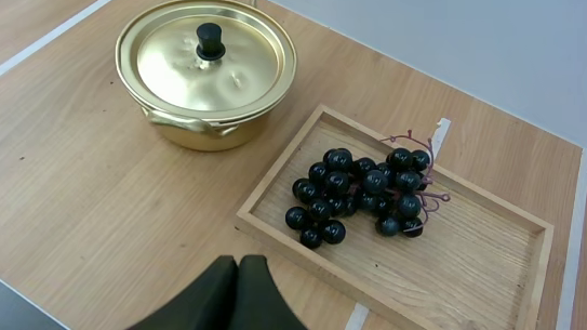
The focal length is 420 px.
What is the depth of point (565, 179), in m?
0.46
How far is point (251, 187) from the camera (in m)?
0.41
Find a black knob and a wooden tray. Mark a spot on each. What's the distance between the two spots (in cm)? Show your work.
Black knob: pixel (210, 39), depth ≈ 37.2 cm
Wooden tray: pixel (479, 287), depth ≈ 37.1 cm
Difference across the image ≈ 32.4 cm
Depth difference = 37.2 - 37.1 = 0.1 cm
Straight-line distance = sqrt(difference across the image^2 + depth difference^2) = sqrt(32.4^2 + 0.1^2) = 32.4 cm
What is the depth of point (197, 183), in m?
0.40
